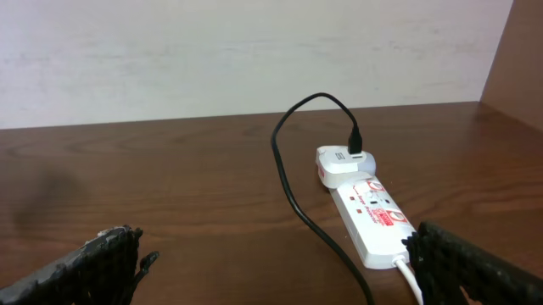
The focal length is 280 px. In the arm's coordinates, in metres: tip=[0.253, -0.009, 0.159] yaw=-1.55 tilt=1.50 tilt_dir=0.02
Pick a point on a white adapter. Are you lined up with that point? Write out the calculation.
White adapter: at (344, 163)
Spot straight below the gripper: below the image
Error right in the image ~ 0.088 m
Error up in the image ~ 0.232 m
Image right, in the arm's axes = (cos(yaw), sin(yaw)) = (cos(-1.55), sin(-1.55)) = (0.021, -1.000)
Image up, in the arm's axes = (-sin(yaw), cos(yaw)) = (1.000, 0.021)
Move = error right * image right + error up * image up = 0.088 * (0.021, -1.000) + 0.232 * (1.000, 0.021) = (0.234, -0.083) m
Target = tip + move = (0.253, -0.009) + (0.234, -0.083) = (0.487, -0.092) m
Distance to move = sqrt(0.234**2 + (-0.083)**2) = 0.248 m
Lined up (within 0.02 m)? 0.248 >= 0.02, so no
